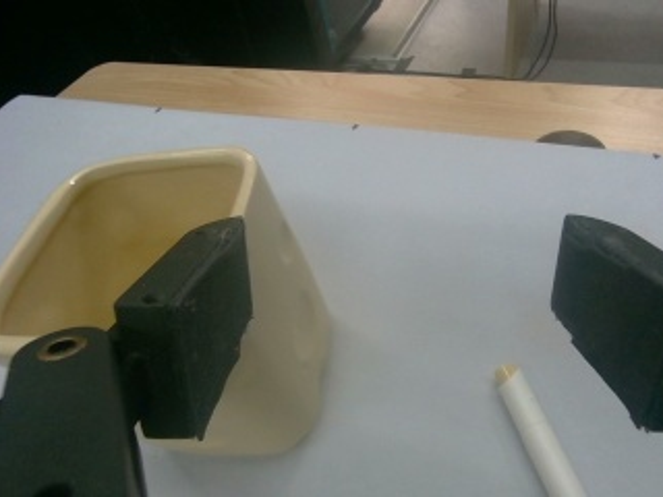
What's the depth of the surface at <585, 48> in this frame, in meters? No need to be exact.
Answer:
Roughly 1.47 meters.
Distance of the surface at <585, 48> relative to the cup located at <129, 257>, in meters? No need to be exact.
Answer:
Roughly 1.74 meters in a straight line.
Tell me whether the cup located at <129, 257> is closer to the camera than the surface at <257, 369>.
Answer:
nope
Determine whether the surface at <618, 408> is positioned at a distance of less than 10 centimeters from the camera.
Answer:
nope
